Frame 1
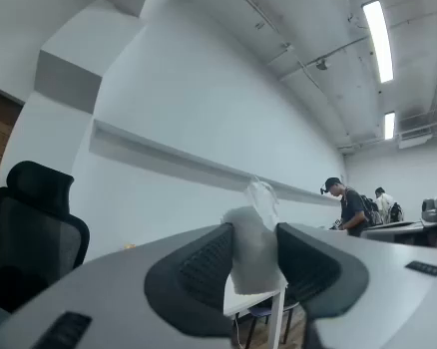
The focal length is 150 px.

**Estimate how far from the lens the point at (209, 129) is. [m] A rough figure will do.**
1.1

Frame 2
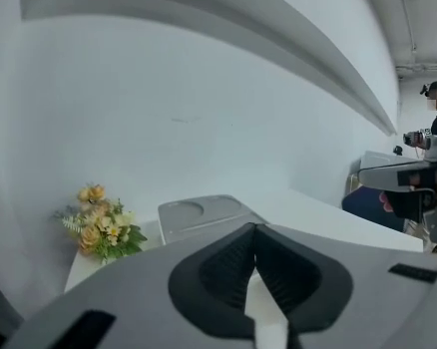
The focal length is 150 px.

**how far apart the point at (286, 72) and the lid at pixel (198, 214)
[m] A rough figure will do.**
0.6

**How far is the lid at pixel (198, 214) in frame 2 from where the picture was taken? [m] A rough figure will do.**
0.3

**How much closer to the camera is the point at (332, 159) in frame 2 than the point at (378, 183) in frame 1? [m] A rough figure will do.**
2.1

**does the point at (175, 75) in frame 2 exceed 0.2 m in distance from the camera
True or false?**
true

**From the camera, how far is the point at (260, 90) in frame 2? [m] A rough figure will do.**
0.5

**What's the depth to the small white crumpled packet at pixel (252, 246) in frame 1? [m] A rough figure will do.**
0.1

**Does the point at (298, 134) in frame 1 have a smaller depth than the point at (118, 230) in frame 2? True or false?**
false

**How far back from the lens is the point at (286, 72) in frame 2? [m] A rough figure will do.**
0.5

